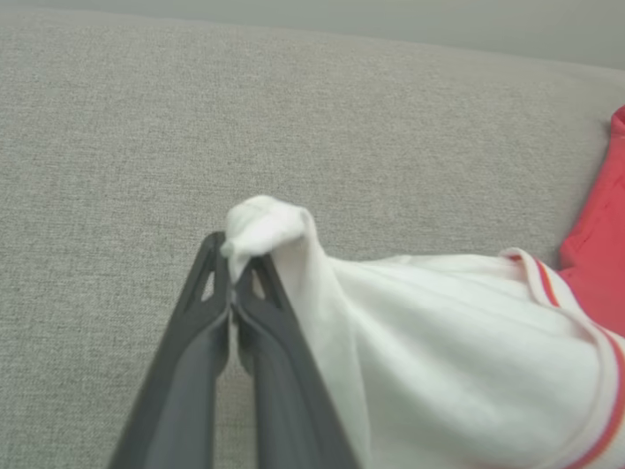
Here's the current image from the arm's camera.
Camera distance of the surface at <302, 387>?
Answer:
Around 6.9 cm.
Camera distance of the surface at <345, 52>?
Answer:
Around 37.4 cm.
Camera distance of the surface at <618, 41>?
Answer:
Around 71.3 cm.
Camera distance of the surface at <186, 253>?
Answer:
Around 19.3 cm.
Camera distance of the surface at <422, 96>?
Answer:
Around 33.7 cm.
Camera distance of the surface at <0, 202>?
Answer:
Around 18.2 cm.
